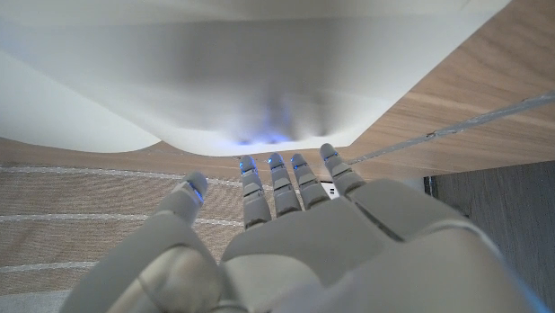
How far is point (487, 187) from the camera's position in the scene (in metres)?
1.32

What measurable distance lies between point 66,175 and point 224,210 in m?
0.41

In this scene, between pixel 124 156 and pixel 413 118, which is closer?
pixel 413 118

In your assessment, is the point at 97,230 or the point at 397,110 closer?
the point at 397,110

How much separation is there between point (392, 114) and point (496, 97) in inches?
2.30

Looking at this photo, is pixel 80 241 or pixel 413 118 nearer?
pixel 413 118

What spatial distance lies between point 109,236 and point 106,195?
0.10 m

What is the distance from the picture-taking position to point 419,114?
0.525 feet

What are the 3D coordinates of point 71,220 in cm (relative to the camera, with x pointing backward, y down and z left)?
(-51.1, 15.2, 52.9)

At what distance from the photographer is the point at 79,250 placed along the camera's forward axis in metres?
0.50

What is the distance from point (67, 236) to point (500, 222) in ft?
6.74

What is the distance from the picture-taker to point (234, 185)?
2.047ft

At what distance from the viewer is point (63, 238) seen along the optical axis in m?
0.50

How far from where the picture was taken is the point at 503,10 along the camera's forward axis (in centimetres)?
7.7

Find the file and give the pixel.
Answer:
(254, 77)

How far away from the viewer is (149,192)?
0.56 meters

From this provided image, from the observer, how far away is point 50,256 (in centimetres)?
48.9

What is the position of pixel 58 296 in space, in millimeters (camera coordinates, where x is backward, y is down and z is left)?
(-480, 313, 532)
